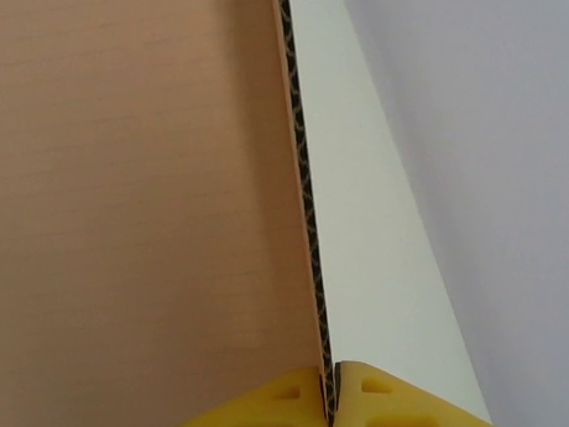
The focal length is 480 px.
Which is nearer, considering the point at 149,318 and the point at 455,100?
the point at 149,318

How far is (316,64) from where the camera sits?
377mm

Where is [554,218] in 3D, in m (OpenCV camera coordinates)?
(0.247, 0.005, 0.423)

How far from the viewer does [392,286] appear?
1.293ft

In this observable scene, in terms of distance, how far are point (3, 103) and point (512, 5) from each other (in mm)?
422

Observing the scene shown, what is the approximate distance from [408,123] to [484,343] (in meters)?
0.241

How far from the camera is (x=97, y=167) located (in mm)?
94

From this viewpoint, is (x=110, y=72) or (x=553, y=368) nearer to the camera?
(x=110, y=72)

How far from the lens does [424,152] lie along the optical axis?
1.546ft

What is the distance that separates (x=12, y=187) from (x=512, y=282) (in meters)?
0.460

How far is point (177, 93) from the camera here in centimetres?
8.9

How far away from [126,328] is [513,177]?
41.6 cm

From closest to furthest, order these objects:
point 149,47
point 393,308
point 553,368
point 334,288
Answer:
point 149,47 < point 334,288 < point 393,308 < point 553,368

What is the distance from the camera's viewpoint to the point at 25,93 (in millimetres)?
92

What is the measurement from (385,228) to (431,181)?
0.324 feet

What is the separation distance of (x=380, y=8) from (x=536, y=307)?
0.327 metres

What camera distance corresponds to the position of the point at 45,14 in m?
0.088

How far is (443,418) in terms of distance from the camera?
0.068 meters

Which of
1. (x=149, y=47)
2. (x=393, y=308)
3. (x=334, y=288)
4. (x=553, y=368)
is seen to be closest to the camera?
(x=149, y=47)

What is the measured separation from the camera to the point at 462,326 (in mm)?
496

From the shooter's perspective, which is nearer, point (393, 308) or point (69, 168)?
point (69, 168)

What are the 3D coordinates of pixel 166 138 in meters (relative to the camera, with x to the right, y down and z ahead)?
(-0.022, -0.014, 0.092)

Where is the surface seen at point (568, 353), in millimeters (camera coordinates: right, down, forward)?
(274, 136, 445)
